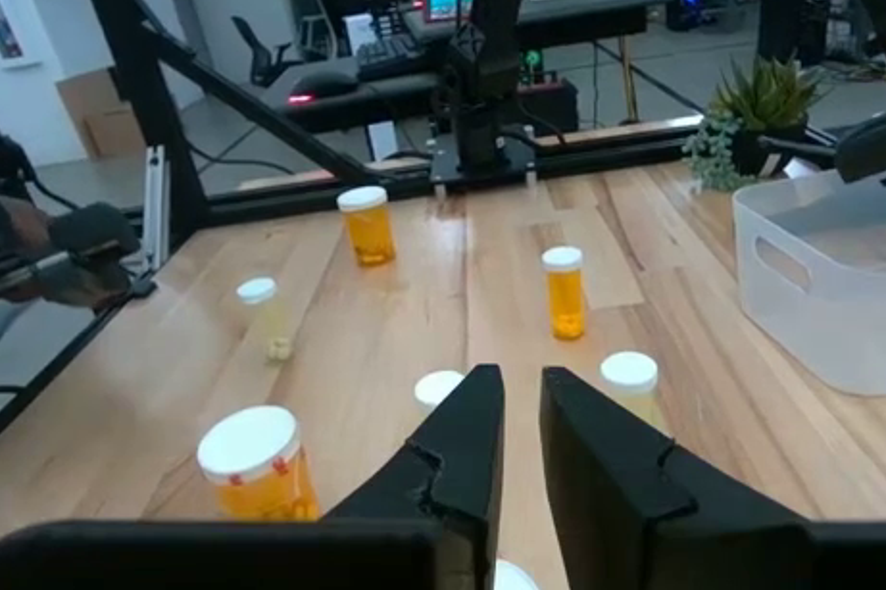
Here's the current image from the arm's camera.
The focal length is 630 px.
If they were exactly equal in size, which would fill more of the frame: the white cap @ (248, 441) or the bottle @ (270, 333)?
the white cap
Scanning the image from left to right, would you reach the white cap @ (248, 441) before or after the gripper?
before
